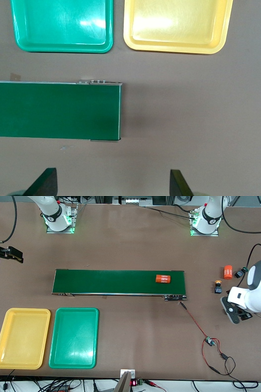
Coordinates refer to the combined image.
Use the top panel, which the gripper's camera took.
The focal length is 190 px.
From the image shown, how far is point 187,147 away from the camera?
60.3 centimetres

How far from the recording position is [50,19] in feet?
1.67

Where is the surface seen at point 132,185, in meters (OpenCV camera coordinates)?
(0.007, 0.293, 0.633)

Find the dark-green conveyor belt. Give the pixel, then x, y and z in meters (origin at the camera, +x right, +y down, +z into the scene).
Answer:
(42,108), at (-0.227, 0.028, 0.491)

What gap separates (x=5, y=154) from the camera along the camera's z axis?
59.9cm

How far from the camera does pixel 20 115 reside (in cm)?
49.4

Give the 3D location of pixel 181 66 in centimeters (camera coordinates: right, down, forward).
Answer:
(14.2, -8.7, 54.4)

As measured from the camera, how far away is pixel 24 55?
529mm

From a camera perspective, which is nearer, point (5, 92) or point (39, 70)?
point (5, 92)

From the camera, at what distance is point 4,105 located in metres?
0.49

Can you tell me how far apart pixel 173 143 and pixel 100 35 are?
1.256 ft

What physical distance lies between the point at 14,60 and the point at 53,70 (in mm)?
110

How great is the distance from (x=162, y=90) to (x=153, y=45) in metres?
0.13

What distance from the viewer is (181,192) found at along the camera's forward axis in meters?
0.12

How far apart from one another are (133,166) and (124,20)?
0.44m

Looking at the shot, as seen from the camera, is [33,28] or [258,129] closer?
[33,28]

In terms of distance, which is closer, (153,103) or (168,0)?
(168,0)

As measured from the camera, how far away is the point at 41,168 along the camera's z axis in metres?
0.61

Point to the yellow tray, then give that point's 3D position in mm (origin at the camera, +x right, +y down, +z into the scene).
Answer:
(176, 17), at (120, -212, 511)
